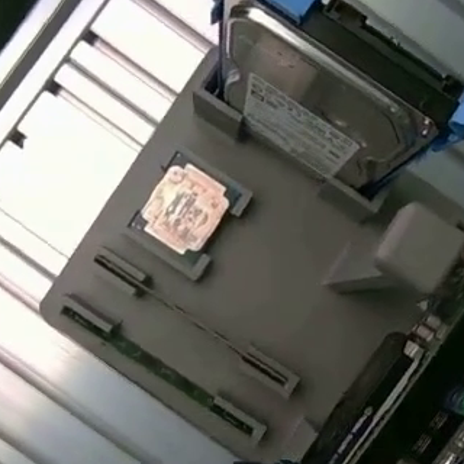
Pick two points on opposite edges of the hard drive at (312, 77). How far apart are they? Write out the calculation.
Physical size: about 10.0 cm
Edges: (222, 22), (426, 147)
Size in pixels = sqrt((426 - 222)^2 + (147 - 22)^2) = 239 px
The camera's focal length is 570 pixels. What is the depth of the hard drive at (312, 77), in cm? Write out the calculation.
Distance = focal length * physical size / size in pixels = 570 * 10.0 / 239 = 23.8 cm
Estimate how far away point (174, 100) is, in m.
0.365
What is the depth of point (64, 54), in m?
0.365
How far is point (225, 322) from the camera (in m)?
0.358
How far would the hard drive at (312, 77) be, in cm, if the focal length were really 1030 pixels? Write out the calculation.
Distance = focal length * physical size / size in pixels = 1030 * 10.0 / 239 = 43.1 cm
